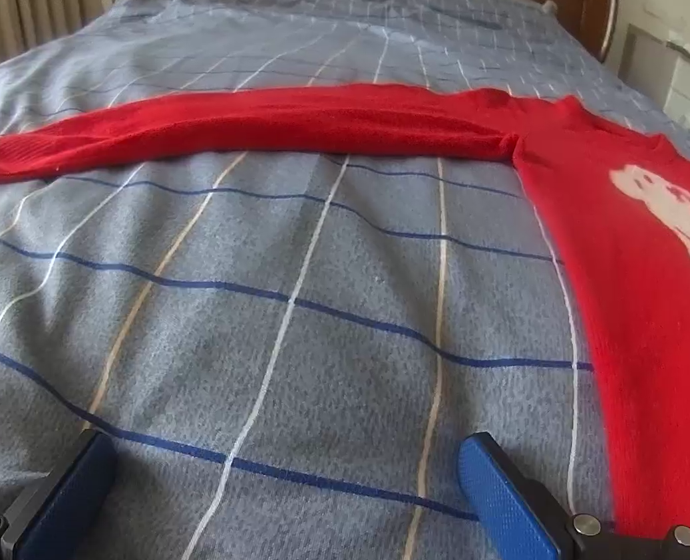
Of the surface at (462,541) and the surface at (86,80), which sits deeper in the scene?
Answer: The surface at (86,80)
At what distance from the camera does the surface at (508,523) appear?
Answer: 71 mm
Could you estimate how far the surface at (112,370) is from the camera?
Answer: 97 mm
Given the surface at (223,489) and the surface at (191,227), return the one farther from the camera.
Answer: The surface at (191,227)
